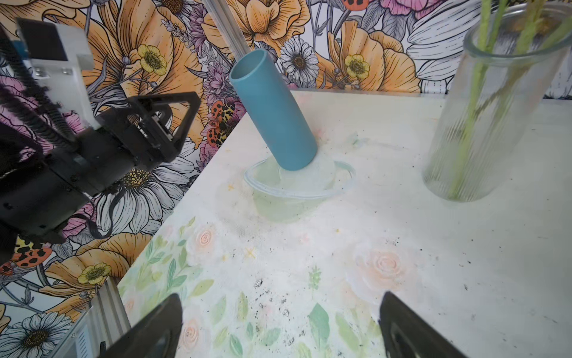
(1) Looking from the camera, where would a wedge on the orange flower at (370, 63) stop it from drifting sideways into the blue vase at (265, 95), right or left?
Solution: left
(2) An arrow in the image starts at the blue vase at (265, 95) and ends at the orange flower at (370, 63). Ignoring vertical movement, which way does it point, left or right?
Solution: right
